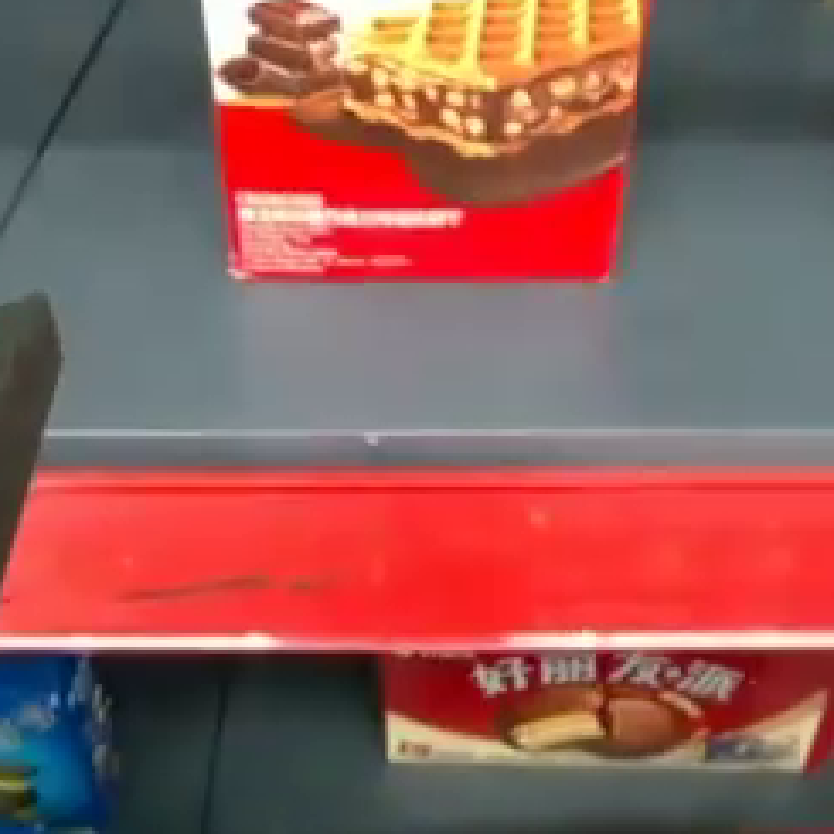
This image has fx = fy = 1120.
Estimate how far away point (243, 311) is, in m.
0.270
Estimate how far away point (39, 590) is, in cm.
23.8
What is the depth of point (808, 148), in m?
0.334
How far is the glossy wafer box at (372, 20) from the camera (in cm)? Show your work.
True size ~ 9.5 cm
Endpoints: (205, 20), (648, 20)
Size in the image = 648 - 205 = 443 px
Depth = focal length * true size / size in the image = 1120 * 9.5 / 443 = 24.0 cm
